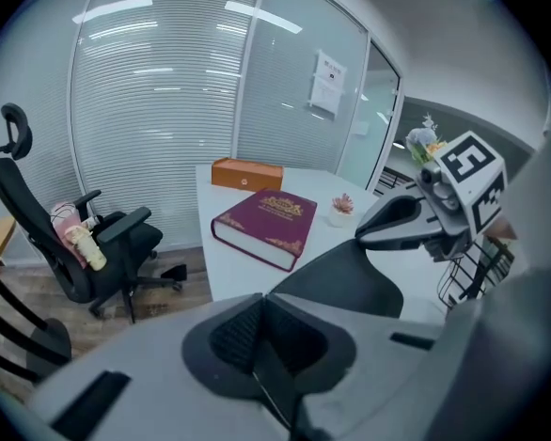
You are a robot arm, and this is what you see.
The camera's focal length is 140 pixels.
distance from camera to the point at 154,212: 32.6 in.
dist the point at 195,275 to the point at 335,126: 68.5 in.
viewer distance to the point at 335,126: 44.8 in.
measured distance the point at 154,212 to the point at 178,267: 17.6 in.
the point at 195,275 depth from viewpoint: 36.1 in.
